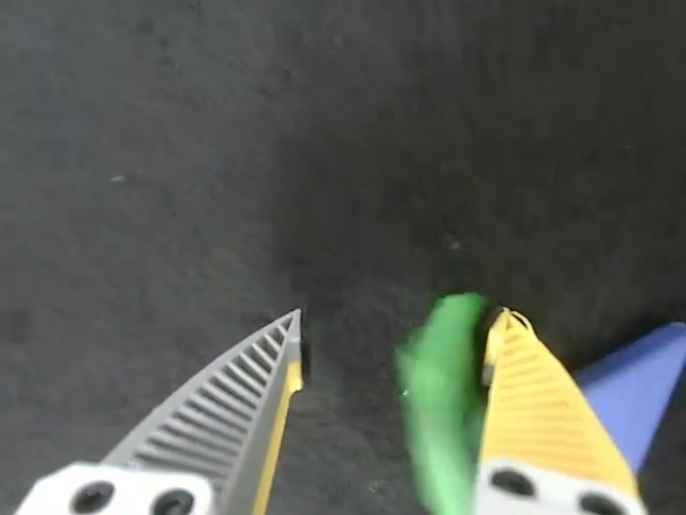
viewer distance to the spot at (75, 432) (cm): 14.2
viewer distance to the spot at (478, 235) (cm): 11.5
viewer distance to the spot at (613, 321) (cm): 12.0
